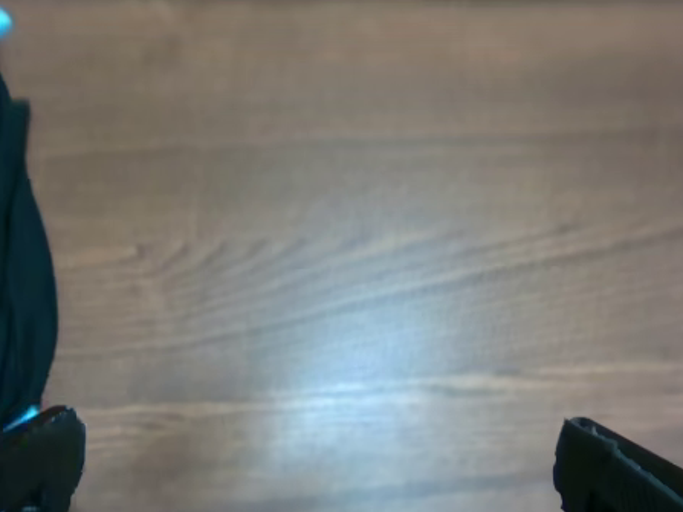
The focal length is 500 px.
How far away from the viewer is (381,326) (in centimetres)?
39.0

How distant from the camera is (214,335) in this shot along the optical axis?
0.37 meters

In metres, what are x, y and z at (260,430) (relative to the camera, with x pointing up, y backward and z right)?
(-0.124, -0.351, -0.058)

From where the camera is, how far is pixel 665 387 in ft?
1.32

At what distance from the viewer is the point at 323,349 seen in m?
0.38

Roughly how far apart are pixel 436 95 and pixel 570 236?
0.584 ft

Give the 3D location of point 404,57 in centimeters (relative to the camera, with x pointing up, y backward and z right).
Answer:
(19.3, -48.6, 6.1)

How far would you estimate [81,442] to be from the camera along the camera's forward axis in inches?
3.65

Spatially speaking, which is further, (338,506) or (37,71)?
(37,71)

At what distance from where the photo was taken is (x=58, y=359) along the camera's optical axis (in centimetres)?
35.0

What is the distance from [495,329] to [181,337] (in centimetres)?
24.6

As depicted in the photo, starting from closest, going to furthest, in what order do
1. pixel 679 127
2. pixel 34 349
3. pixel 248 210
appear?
1. pixel 34 349
2. pixel 248 210
3. pixel 679 127

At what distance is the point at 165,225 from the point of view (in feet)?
1.30

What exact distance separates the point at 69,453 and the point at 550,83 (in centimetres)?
52.6

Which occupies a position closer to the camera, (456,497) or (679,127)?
(456,497)

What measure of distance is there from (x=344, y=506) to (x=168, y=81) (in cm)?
38.1

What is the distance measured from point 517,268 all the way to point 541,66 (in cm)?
22.3

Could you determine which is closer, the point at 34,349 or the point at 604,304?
the point at 34,349

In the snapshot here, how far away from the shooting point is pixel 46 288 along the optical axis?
359mm

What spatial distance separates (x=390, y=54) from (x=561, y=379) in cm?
33.2

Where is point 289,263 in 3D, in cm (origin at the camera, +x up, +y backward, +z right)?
(-0.6, -39.8, -4.2)

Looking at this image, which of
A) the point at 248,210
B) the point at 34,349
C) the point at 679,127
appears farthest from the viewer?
the point at 679,127

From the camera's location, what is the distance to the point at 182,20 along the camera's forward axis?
0.47 meters
